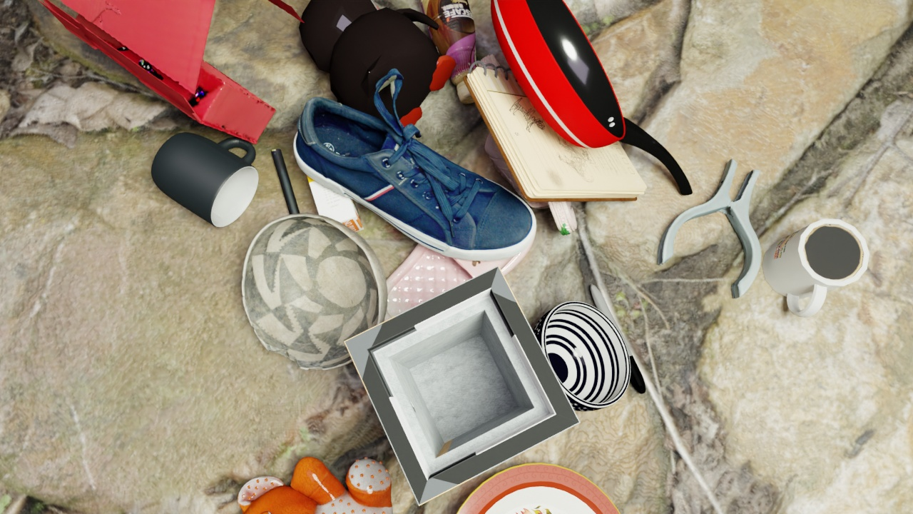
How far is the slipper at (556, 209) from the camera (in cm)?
77.6
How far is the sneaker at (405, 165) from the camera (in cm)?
71.1
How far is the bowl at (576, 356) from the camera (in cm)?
73.3
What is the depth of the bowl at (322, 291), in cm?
74.7
